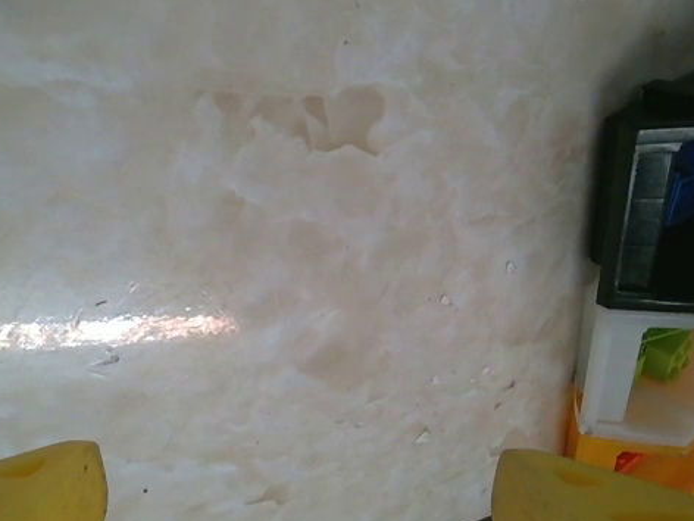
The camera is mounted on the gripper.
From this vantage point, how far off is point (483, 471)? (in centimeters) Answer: 43.4 centimeters
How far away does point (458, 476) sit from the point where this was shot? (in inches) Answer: 16.2 inches
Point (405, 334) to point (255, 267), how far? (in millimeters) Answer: 109 millimeters
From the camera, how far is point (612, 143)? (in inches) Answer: 13.3 inches
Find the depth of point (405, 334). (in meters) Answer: 0.309 meters
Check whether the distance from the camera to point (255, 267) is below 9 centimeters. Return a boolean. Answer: False
